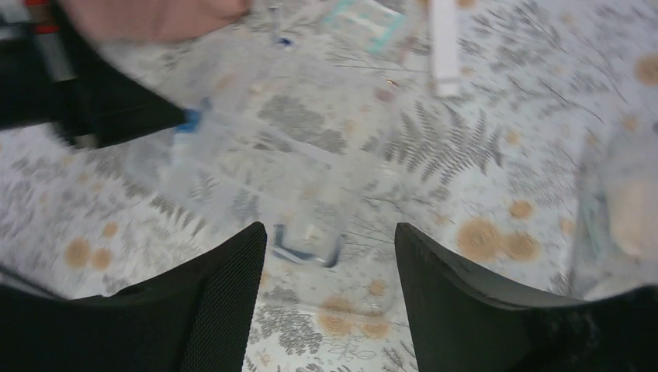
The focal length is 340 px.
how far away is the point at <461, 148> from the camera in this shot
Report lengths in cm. I'd say 38 cm.
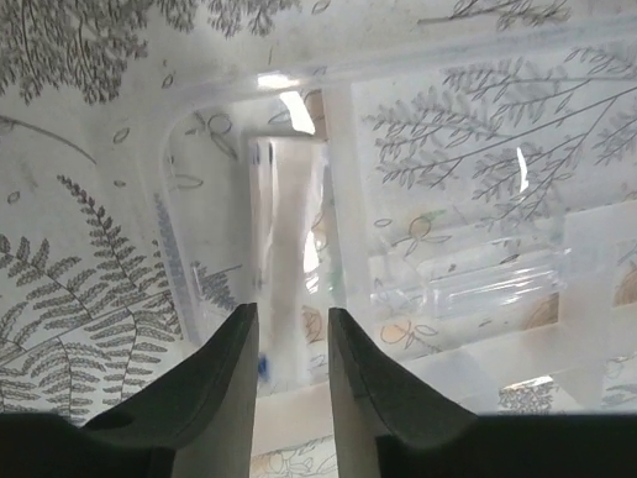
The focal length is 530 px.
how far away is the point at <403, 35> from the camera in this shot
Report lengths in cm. I'd say 17 cm.
